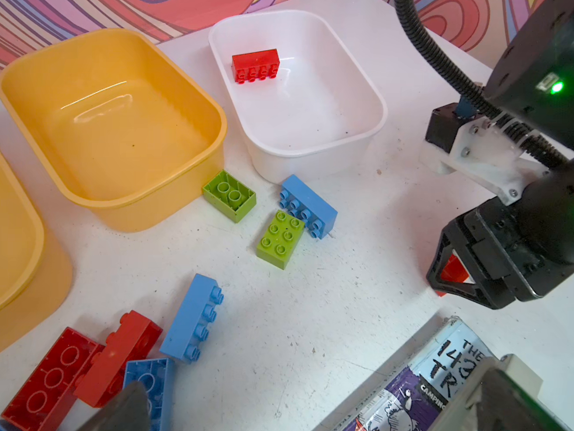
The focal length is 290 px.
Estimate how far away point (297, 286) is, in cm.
29.0
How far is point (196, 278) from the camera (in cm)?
25.5
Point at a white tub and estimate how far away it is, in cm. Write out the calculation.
Location: (312, 114)
Endpoints: (236, 112), (359, 67)
Span in pixels = √((359 - 236)² + (112 - 67)²) = 131 px
Physical span ≈ 16.7 cm
Depth = focal length × physical span / span in pixels = 290 × 16.7 / 131 = 37.0 cm
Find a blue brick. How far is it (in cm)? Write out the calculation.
Location: (196, 317)
Endpoints: (177, 311), (209, 326)
Span in pixels = √((209 - 177)² + (326 - 311)²) = 35 px
Physical span ≈ 3.0 cm
Depth = focal length × physical span / span in pixels = 290 × 3.0 / 35 = 24.9 cm
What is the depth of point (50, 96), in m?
0.36
